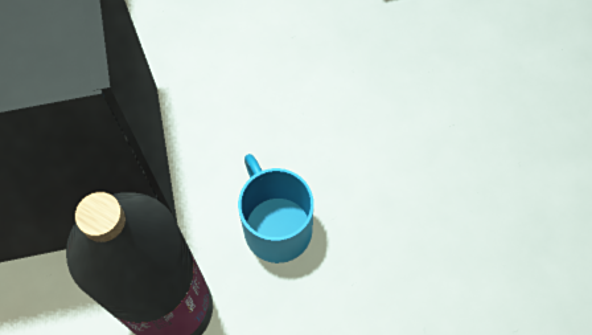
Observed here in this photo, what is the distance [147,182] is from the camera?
2.229ft

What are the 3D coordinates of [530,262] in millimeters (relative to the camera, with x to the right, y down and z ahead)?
(253, 103, 795)

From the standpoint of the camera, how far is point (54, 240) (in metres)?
0.77

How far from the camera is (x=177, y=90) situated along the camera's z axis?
34.49 inches

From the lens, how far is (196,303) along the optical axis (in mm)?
675

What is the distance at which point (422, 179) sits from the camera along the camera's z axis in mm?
832

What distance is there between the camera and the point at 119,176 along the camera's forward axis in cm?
65.5

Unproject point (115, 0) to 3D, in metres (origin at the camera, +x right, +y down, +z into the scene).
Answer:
(-0.160, -0.147, 0.640)

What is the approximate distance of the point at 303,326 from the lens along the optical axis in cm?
77.0

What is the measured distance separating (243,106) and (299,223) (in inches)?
6.31

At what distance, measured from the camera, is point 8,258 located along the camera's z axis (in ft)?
2.60

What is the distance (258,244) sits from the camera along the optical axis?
746 mm

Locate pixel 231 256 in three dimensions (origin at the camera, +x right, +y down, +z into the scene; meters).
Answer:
(-0.070, 0.096, 0.799)
